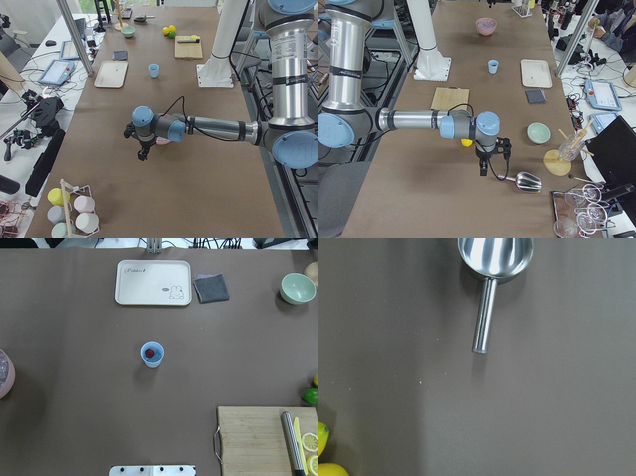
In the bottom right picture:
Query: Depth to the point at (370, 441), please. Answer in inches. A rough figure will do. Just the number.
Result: 13
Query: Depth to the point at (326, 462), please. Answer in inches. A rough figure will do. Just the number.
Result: 13
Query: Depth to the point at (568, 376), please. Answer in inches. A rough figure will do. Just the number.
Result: 13
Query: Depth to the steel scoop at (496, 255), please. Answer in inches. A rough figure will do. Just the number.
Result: 12
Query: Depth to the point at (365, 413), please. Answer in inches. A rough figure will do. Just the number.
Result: 13
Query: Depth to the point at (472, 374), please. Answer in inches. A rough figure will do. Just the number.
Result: 13
